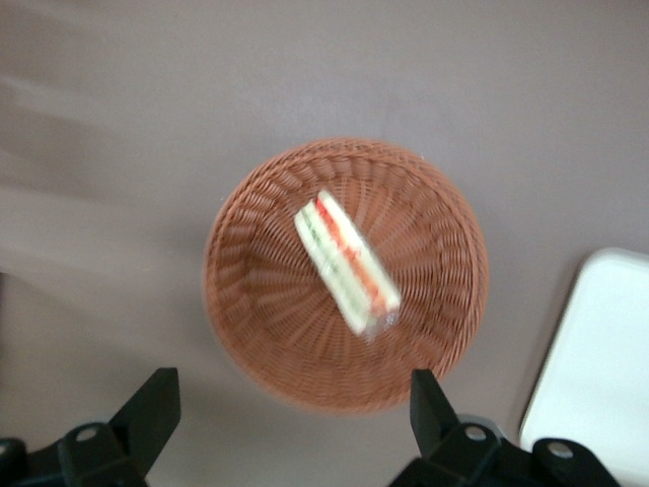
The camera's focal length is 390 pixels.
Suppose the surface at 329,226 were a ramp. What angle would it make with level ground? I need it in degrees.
46 degrees
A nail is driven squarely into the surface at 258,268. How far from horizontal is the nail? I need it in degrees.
88 degrees
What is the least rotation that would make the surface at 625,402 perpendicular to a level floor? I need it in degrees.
90 degrees
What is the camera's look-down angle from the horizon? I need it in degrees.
81 degrees
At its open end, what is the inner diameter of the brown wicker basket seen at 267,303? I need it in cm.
27 cm
